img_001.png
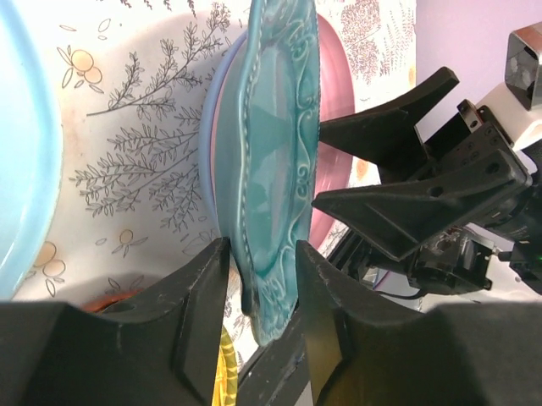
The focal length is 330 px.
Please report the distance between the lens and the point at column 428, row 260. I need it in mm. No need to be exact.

roughly 409 mm

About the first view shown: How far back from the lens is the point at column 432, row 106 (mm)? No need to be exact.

roughly 275 mm

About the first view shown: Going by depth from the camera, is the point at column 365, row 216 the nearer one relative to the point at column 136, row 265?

nope

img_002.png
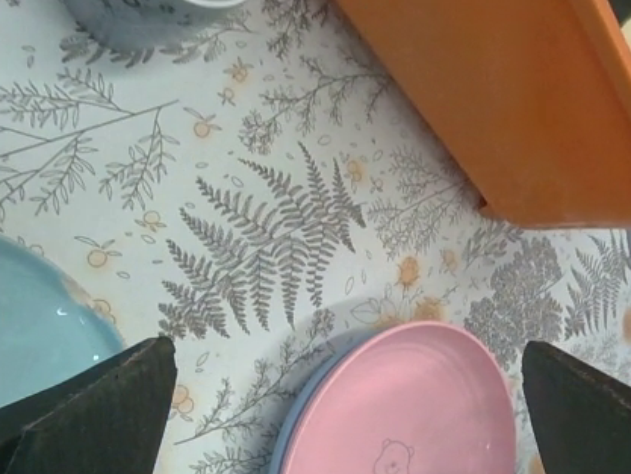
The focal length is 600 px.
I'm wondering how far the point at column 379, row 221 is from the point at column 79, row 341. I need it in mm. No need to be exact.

roughly 208 mm

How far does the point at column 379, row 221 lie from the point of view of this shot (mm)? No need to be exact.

roughly 398 mm

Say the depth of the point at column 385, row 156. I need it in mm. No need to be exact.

roughly 406 mm

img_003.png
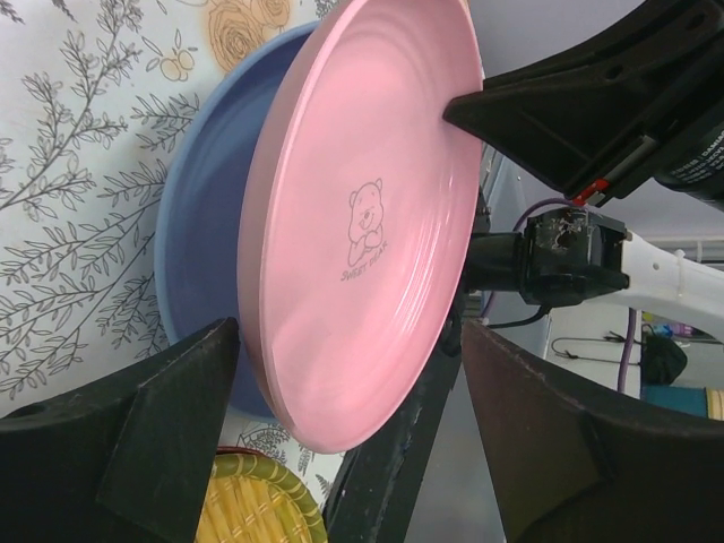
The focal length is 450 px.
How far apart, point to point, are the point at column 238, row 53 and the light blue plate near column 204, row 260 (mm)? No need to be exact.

roughly 108 mm

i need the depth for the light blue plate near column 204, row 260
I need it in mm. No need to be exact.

roughly 194 mm

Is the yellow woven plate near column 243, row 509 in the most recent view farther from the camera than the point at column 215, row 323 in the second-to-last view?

nope

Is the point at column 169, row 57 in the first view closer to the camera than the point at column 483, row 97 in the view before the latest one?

yep

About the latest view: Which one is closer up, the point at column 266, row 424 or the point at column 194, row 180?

the point at column 194, row 180

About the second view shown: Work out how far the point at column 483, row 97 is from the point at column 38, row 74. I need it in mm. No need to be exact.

roughly 234 mm

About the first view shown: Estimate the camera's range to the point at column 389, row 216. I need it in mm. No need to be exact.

roughly 235 mm

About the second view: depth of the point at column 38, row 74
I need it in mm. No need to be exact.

roughly 277 mm

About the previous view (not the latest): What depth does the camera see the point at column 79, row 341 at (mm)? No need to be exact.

roughly 257 mm

